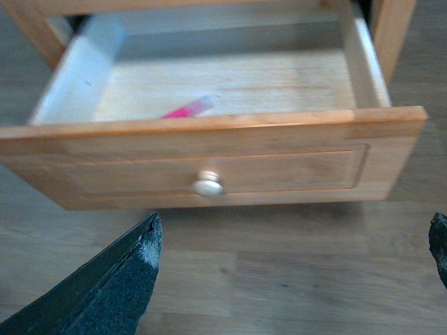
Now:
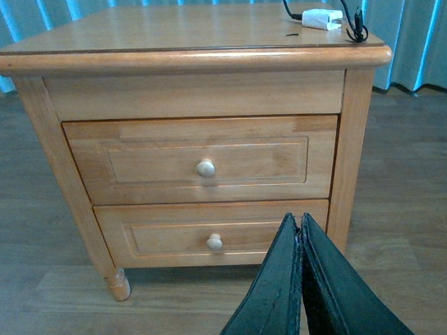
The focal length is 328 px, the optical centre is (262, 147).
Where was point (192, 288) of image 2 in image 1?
hidden
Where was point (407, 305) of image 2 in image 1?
[426, 189]
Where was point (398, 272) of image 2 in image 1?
[421, 157]
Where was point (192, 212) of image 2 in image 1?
hidden
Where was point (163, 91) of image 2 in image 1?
out of view
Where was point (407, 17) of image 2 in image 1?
out of view
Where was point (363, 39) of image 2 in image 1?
out of view
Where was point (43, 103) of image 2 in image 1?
out of view
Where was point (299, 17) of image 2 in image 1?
out of view
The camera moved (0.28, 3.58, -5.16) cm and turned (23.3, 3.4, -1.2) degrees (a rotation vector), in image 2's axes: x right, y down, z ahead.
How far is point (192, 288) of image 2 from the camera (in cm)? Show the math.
In image 1: hidden, so can't triangulate
Estimated depth ≈ 66.9 cm
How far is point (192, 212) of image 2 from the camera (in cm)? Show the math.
In image 1: hidden, so can't triangulate
Estimated depth ≈ 51.8 cm
